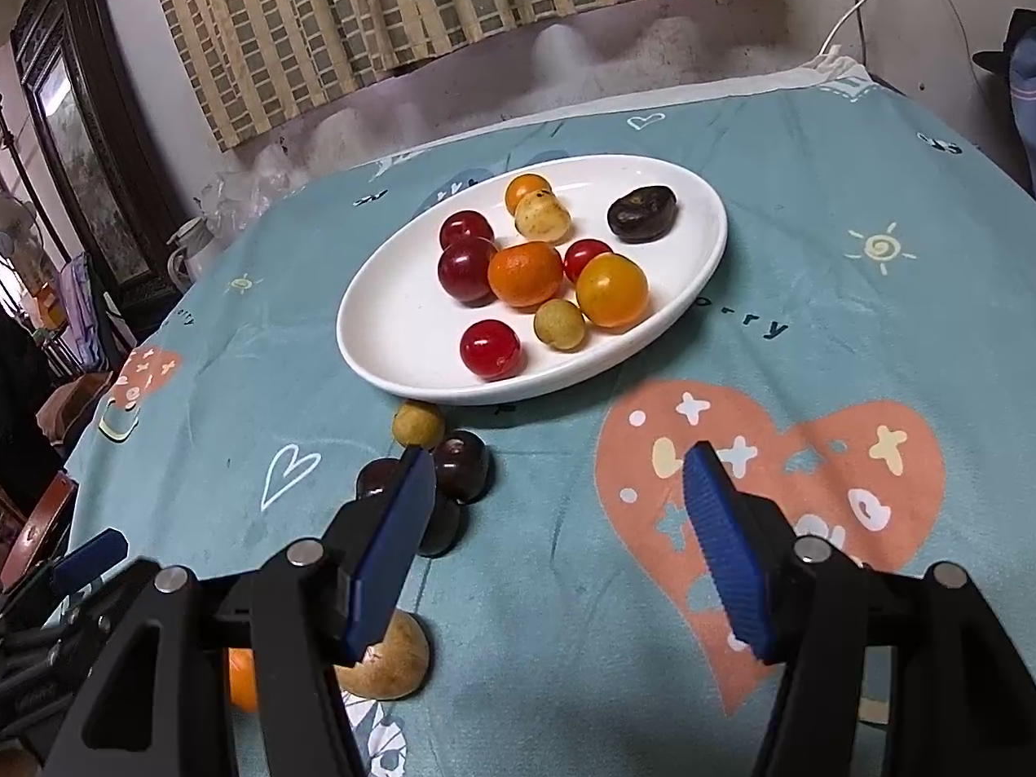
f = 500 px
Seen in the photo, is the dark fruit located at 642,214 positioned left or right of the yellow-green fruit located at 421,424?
Right.
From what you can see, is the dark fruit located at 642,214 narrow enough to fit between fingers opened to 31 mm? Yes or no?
No.
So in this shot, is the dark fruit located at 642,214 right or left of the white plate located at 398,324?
Right.
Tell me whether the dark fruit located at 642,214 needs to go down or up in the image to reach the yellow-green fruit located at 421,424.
Down.
